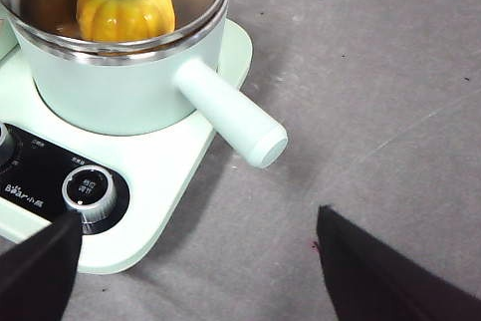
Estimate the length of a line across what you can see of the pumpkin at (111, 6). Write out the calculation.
Actual size ≈ 7.7 cm
Edge pixels: (77, 6), (172, 6)
Size in pixels = 172 − 77 = 95 px
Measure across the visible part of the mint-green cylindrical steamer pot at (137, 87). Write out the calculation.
Actual size ≈ 14.7 cm
Edge pixels: (45, 102), (223, 27)
Size in pixels = √((223 − 45)² + (102 − 27)²) = 193 px
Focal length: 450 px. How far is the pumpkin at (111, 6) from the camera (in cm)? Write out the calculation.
Distance from the camera = focal length × actual size ÷ size in pixels = 450 × 7.7 ÷ 95 = 36.5 cm
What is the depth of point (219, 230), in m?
0.358
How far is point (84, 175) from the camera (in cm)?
29.7
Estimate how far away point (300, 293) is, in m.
0.332
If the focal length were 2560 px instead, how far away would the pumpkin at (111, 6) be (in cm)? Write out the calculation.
Distance from the camera = focal length × actual size ÷ size in pixels = 2560 × 7.7 ÷ 95 = 207.5 cm
